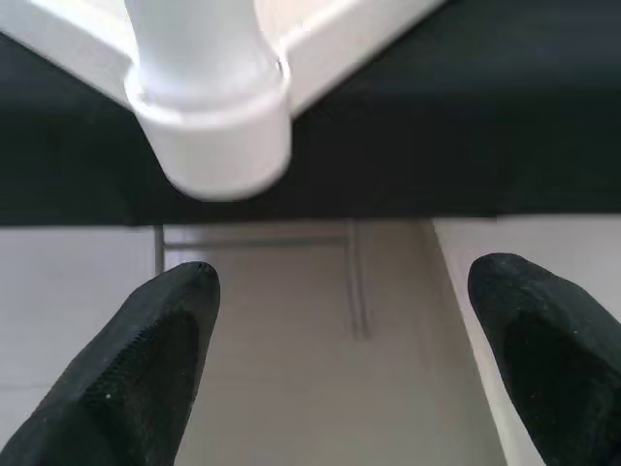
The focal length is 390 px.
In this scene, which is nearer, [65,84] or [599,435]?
[599,435]

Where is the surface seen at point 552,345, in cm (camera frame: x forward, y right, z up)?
(6.6, 4.0, -1.9)

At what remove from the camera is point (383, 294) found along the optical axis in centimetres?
86.9

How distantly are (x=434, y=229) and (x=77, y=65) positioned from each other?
80.7 centimetres

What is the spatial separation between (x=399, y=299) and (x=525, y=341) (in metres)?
0.817

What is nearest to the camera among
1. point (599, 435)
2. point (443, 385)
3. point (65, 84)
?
point (599, 435)

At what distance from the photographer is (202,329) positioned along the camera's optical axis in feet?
0.271

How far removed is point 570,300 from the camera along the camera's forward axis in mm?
69

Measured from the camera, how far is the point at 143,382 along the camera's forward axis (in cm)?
6.3

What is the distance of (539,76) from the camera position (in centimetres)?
21.3

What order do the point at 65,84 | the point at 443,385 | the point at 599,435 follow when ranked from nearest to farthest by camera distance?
1. the point at 599,435
2. the point at 65,84
3. the point at 443,385

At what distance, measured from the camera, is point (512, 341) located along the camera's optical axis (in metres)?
0.078

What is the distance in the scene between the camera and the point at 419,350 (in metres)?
0.815

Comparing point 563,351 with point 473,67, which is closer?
point 563,351

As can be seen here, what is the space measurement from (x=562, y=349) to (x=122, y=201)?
242 millimetres

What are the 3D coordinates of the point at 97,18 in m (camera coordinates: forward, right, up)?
(0.164, -0.090, 0.088)

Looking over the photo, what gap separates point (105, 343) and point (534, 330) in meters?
0.074

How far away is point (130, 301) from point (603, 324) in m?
0.083

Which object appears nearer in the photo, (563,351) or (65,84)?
(563,351)

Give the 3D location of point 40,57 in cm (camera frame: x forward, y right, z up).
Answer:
(20.4, -14.2, 9.0)

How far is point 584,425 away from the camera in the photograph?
0.061 m

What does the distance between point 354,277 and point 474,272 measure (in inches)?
31.12

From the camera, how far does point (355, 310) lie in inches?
33.48
